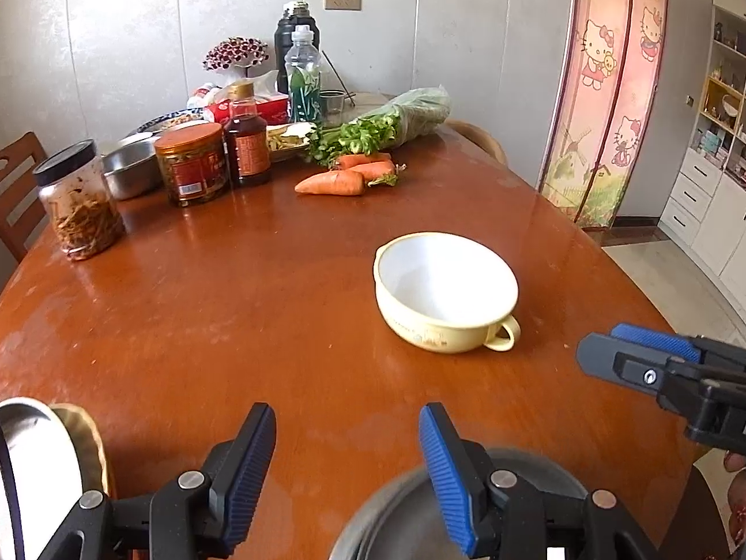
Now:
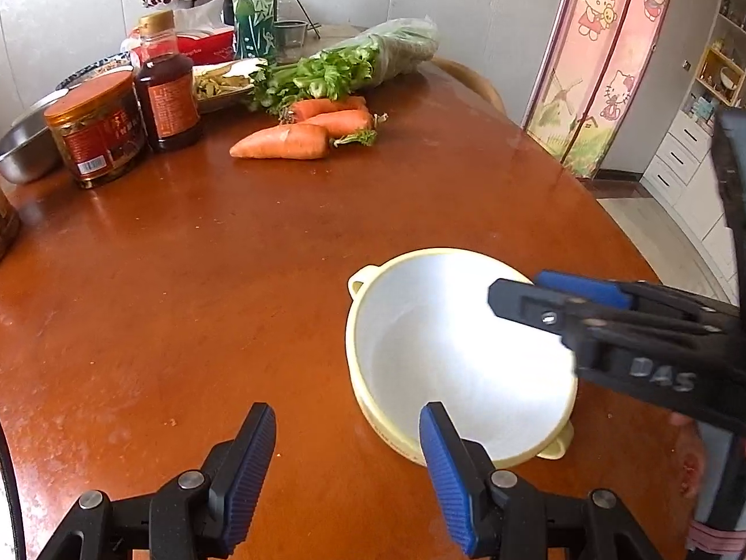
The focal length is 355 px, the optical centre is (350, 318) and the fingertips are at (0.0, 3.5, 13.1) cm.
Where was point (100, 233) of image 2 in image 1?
[190, 239]
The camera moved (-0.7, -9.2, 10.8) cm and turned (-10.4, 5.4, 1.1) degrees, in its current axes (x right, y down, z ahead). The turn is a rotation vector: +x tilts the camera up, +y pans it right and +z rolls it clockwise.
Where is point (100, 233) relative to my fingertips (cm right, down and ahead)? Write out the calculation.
Match in image 1: (190, 239)
Lens distortion: too large to triangulate
Estimated depth ≈ 23.3 cm
Right of the camera ≈ -20.7 cm
Down from the camera ≈ -7.0 cm
From the fingertips = (right, down, depth) − fingertips = (-20.7, -7.0, 23.3) − (0.0, 3.5, 13.1) = (-20.7, -10.5, 10.2) cm
Would closing now pinch that exact spot? no
